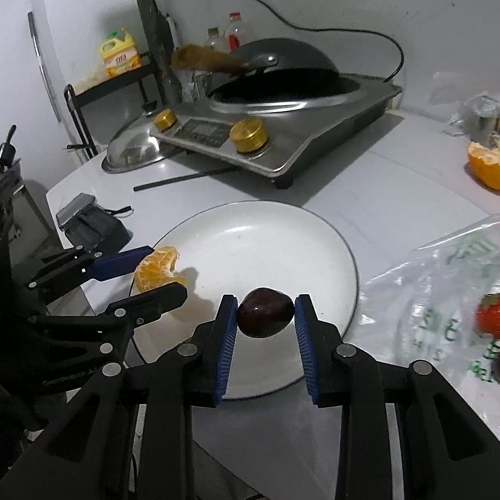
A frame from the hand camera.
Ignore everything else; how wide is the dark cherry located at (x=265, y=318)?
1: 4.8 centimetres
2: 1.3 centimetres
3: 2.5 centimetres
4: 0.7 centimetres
3
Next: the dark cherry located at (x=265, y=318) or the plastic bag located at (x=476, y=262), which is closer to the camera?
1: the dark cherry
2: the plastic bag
1
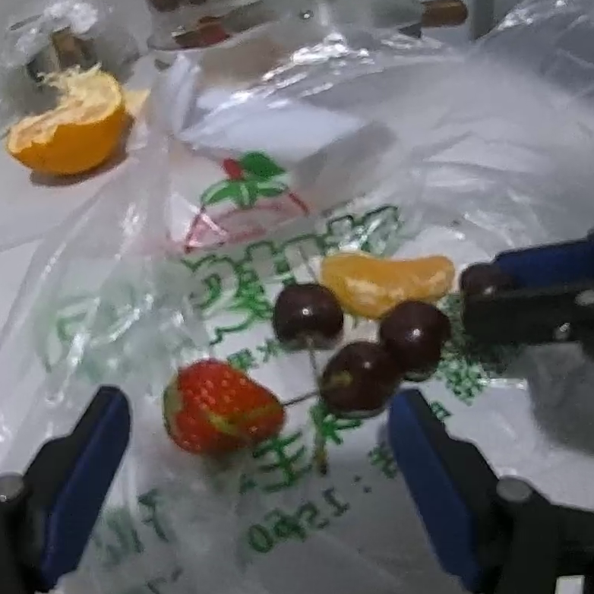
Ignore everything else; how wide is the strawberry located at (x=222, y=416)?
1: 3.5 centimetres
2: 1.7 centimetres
1
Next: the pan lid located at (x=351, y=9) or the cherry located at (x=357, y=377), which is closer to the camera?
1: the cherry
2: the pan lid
1
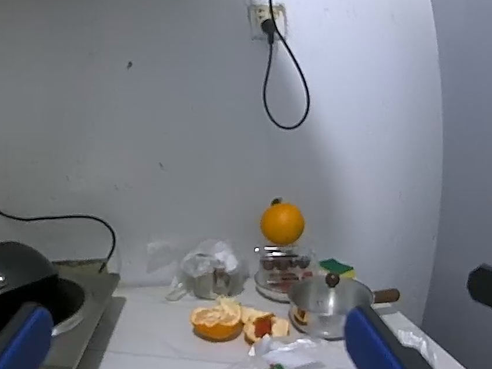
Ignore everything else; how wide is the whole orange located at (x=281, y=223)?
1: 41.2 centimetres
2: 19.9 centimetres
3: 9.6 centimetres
3
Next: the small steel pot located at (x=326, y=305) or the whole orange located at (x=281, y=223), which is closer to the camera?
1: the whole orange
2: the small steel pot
2
